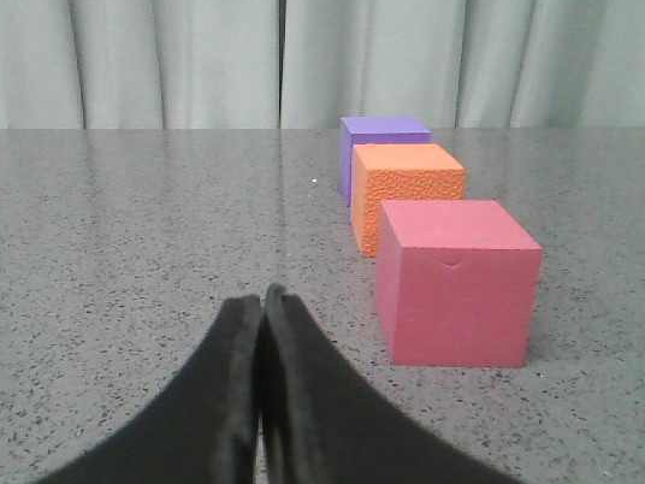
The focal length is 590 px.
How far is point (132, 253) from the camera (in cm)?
39.1
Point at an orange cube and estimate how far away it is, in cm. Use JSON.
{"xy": [389, 171], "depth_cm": 36.1}
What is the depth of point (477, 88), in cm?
70.5
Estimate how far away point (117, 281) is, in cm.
35.4
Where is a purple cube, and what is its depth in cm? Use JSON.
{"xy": [357, 129], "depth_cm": 46.2}
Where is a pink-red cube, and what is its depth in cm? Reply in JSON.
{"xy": [456, 267], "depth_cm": 25.5}
